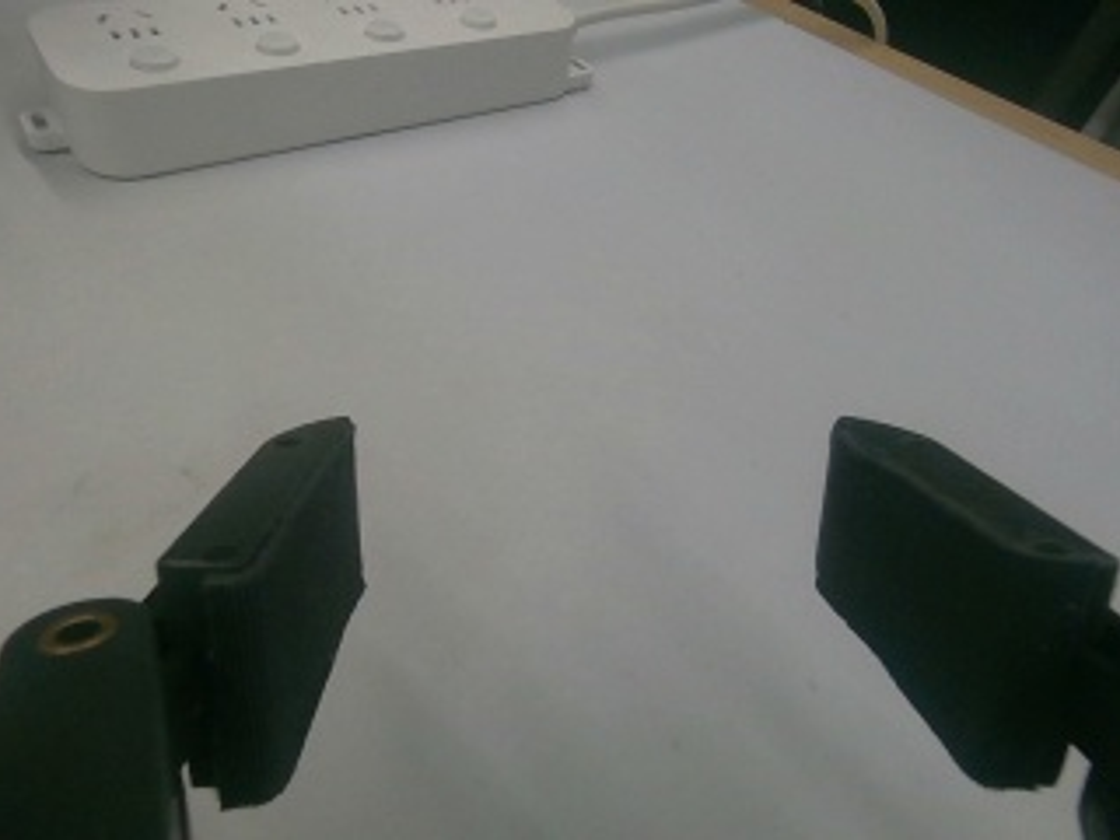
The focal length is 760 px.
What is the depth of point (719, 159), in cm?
31.0
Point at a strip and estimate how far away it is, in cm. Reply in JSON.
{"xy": [292, 61], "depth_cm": 25.8}
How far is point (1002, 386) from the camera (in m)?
0.235
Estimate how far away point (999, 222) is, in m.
0.305
